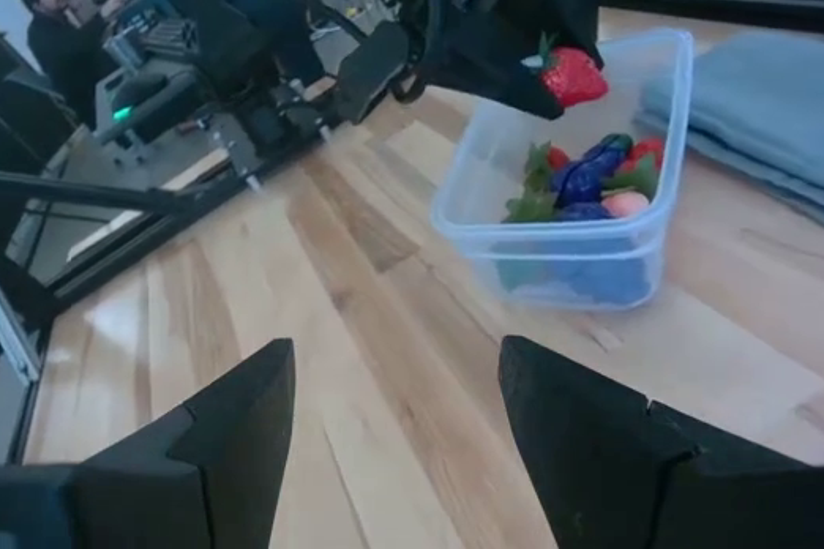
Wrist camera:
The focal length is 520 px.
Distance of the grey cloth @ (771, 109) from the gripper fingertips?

13.6 in

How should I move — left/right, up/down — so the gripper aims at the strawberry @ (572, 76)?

Right 4.0 in, up 2.2 in

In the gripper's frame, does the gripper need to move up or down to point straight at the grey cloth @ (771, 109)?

Up

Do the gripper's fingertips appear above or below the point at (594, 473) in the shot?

Above

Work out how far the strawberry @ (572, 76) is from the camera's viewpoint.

10.3 in

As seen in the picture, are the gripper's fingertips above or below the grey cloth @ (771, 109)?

Below

